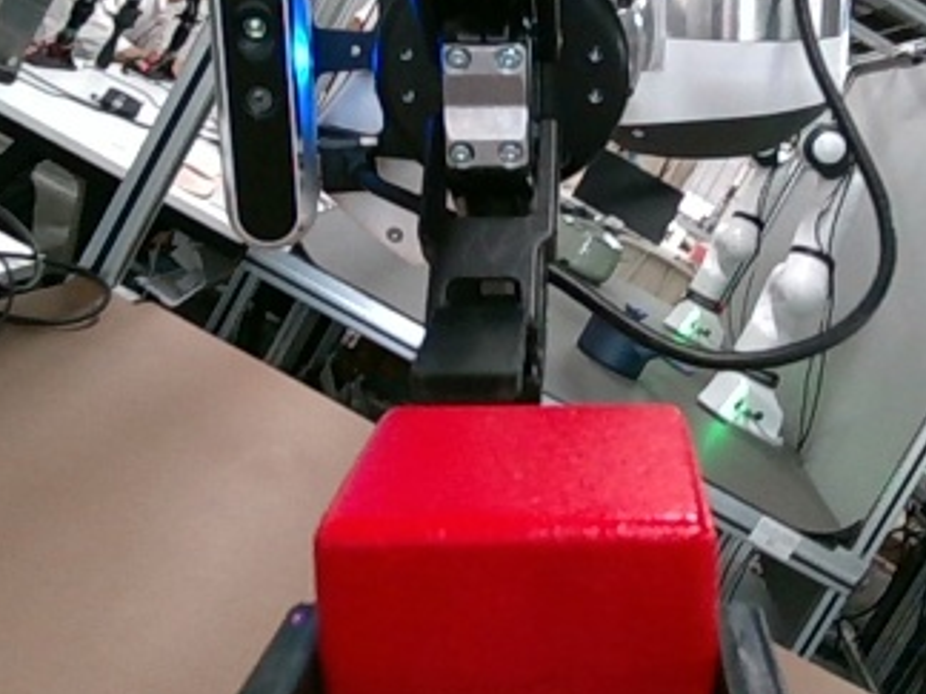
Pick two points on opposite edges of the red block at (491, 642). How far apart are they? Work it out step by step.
True size ≈ 4.9 cm
Edge pixels: (320, 646), (717, 638)
Apparent size = √((717 − 320)² + (646 − 638)²) = 397 px
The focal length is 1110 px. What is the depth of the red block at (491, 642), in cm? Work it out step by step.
Depth = focal length × true size ÷ apparent size = 1110 × 4.9 ÷ 397 = 13.7 cm
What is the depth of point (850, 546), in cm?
210.7
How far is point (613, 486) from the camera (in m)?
0.15
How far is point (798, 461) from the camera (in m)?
2.64
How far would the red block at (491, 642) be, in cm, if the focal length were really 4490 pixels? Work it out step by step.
Depth = focal length × true size ÷ apparent size = 4490 × 4.9 ÷ 397 = 55.4 cm
